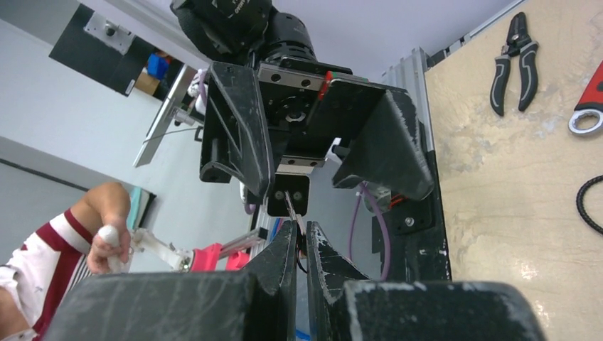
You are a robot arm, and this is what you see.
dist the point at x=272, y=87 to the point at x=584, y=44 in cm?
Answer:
About 41.2 centimeters.
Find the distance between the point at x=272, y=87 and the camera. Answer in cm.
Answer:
Roughly 19.9 centimeters.
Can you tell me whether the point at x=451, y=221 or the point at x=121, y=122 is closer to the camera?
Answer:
Going with the point at x=451, y=221.
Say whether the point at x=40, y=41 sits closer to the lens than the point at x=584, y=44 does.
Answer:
no
